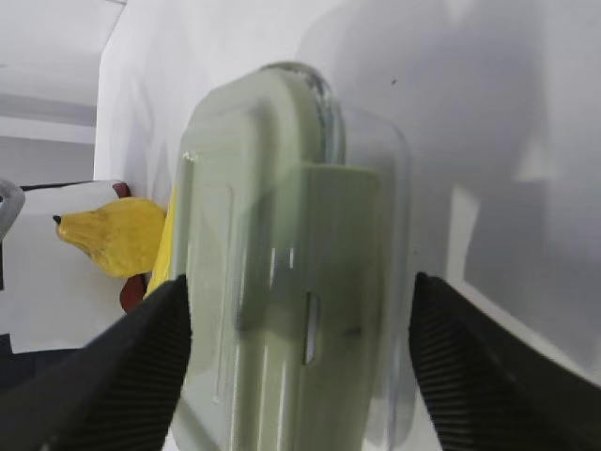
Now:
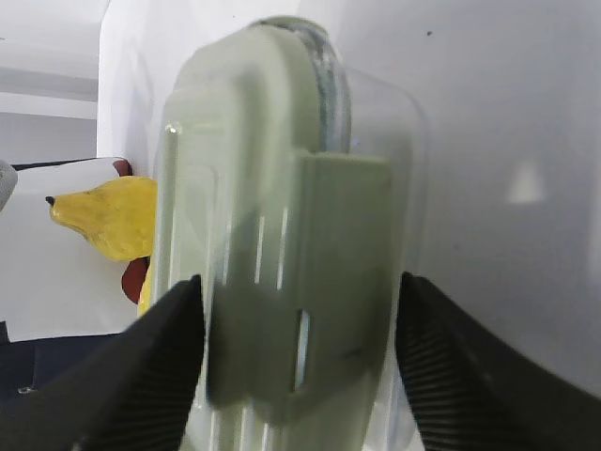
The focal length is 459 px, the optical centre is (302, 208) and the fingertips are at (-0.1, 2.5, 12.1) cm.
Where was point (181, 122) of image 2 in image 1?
[197, 151]
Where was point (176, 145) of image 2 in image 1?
[192, 170]
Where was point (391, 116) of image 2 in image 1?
[377, 142]
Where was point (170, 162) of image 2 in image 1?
[187, 185]
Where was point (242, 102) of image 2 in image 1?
[255, 130]
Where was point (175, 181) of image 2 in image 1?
[191, 201]
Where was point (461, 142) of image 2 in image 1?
[433, 163]
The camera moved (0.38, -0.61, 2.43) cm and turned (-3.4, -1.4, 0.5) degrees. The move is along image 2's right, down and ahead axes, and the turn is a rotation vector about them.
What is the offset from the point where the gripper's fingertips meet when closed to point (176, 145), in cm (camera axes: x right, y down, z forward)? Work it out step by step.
Same point in image 1: (192, 170)
Lens distortion: small
With the camera's turn undone = (192, 170) rotated by (3.4, 1.4, -0.5) degrees = (203, 144)
Disparity in x = 203 - 176 = 27 px
Pixels from centre = 203 - 302 = -99 px
Depth = (focal length * move right - pixels from centre * move ahead) / disparity = (459 * 0.38 - (-99) * 2.43) / 27 = (174.42 - (-240.57)) / 27 = 414.99 / 27 = 15.4 cm
Right of the camera = (x - centre x) * depth / focal length = (176 - 302) * 15.4 / 459 = -4.2 cm
Down from the camera = (y - centre y) * depth / focal length = (145 - 208) * 15.4 / 459 = -2.1 cm
Offset = (right, down, depth) - fingertips = (-4.2, -2.1, 15.4) - (-0.1, 2.5, 12.1) = (-4.1, -4.6, 3.3) cm
Between the fingers? no
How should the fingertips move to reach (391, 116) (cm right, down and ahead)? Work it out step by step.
Same point in image 1: (377, 142)
Lens distortion: small
With the camera's turn undone = (377, 142) rotated by (3.4, 1.4, -0.5) degrees = (389, 113)
Disparity in y = 113 - 116 = -3 px, too small to triangulate
Estimated depth ~ 14.8 cm
Right of the camera = (x - centre x) * depth / focal length = (391 - 302) * 14.8 / 459 = 2.9 cm
Down from the camera = (y - centre y) * depth / focal length = (116 - 208) * 14.8 / 459 = -3.0 cm
Offset = (right, down, depth) - fingertips = (2.9, -3.0, 14.8) - (-0.1, 2.5, 12.1) = (3.0, -5.5, 2.7) cm
Between the fingers? no
